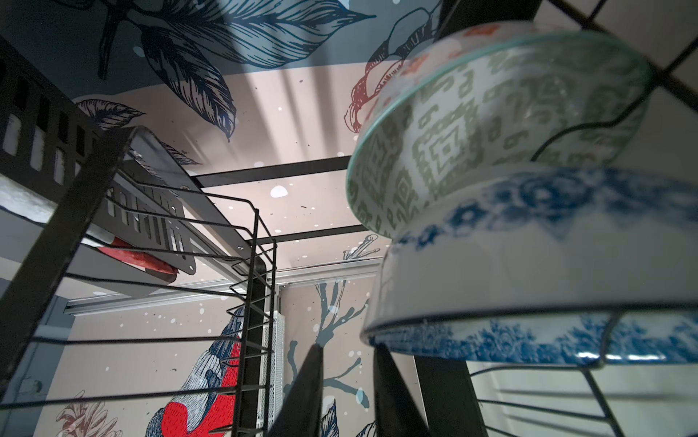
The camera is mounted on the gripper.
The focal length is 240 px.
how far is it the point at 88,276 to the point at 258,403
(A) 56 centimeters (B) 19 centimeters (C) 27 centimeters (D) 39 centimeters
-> (B) 19 centimeters
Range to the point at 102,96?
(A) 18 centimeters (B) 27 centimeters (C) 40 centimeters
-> (B) 27 centimeters
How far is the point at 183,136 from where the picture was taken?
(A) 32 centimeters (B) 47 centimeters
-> (A) 32 centimeters
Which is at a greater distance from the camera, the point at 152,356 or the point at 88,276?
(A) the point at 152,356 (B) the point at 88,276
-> (A) the point at 152,356
